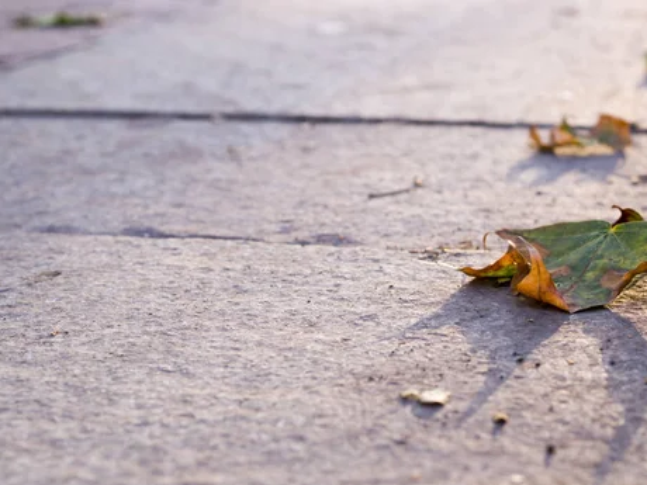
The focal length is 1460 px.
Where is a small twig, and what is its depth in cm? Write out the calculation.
Pixel: (398, 191)
Edges: (369, 198), (422, 183)
Size in the image = sqrt((422 - 369)^2 + (198 - 183)^2) = 55 px
True size ≈ 3.0 cm
Distance from the camera = focal length * true size / size in the image = 1460 * 3.0 / 55 = 79.6 cm
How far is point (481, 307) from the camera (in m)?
0.62
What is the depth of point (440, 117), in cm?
92.0
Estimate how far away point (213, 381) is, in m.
0.57
